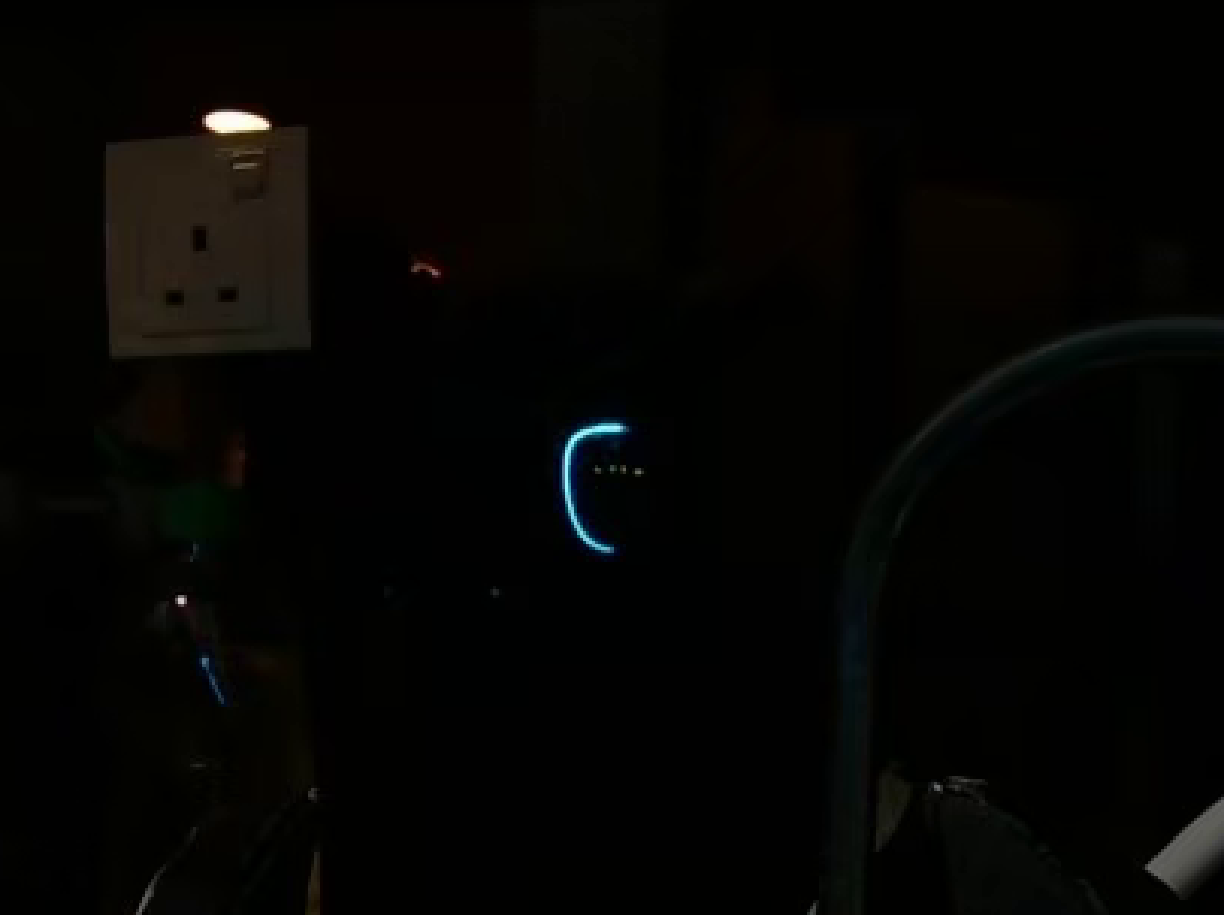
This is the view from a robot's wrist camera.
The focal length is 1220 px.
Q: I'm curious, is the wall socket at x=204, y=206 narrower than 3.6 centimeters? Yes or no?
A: no
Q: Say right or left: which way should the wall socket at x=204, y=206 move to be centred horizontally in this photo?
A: right
